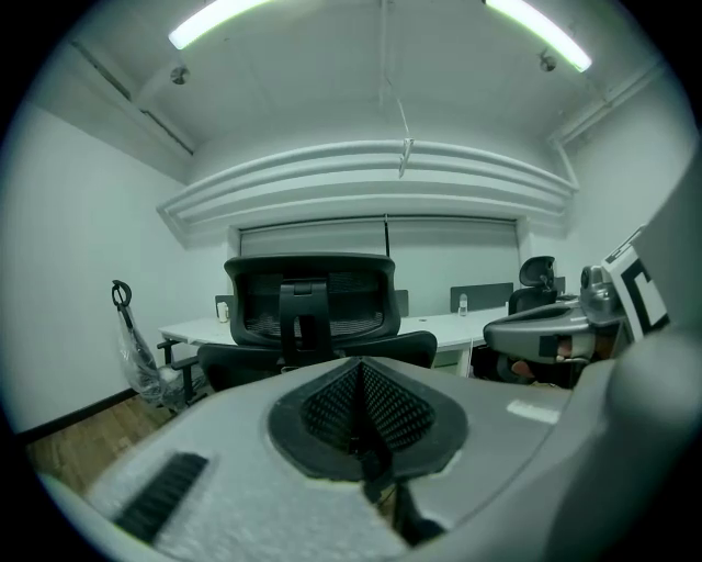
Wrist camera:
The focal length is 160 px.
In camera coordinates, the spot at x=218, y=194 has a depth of 48.9 inches.
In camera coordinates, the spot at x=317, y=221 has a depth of 66.4 inches.
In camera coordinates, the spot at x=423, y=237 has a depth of 64.5 inches.
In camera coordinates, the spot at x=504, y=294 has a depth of 50.6 inches.
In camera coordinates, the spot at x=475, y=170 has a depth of 42.1 inches.
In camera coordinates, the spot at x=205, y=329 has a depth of 40.6 inches.
